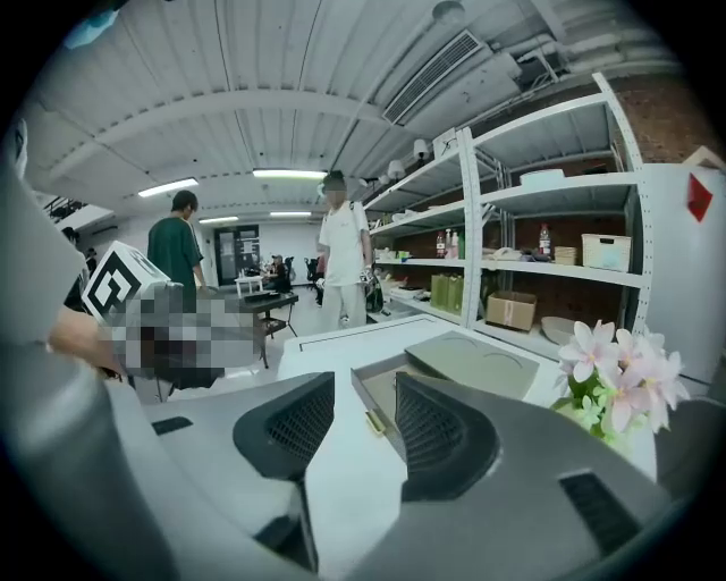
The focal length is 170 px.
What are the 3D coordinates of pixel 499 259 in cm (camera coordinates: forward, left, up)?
(88.7, -83.2, 19.3)

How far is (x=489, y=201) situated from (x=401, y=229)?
129.7 cm

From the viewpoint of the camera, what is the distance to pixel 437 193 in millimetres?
1887

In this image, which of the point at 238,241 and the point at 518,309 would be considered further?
the point at 238,241

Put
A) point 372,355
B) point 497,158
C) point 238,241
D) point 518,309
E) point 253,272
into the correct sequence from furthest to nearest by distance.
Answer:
point 238,241 → point 253,272 → point 497,158 → point 518,309 → point 372,355

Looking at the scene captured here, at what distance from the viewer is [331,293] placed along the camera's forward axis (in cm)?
149.1

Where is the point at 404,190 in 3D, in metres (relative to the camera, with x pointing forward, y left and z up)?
(1.788, -0.463, 1.160)

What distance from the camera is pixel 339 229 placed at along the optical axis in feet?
4.35

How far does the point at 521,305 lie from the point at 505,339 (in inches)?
8.94

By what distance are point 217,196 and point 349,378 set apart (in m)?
5.26

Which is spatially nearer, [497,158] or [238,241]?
[497,158]

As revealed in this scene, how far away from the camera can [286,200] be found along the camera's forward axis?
14.212 ft

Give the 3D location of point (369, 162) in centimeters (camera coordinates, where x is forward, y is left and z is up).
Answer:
(277.7, -9.4, 239.0)

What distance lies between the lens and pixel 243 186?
10.066ft

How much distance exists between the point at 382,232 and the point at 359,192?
239.4 centimetres

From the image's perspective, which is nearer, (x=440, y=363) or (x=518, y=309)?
(x=440, y=363)

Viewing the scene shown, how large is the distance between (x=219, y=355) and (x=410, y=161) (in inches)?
120.59

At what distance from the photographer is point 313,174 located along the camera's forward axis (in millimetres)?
2440

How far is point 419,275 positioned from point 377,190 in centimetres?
217.0

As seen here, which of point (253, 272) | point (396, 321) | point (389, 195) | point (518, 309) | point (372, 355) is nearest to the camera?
point (372, 355)

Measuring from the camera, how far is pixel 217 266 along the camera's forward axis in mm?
4792

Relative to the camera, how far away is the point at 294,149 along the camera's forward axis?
2171 mm

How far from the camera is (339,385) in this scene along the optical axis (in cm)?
32.5
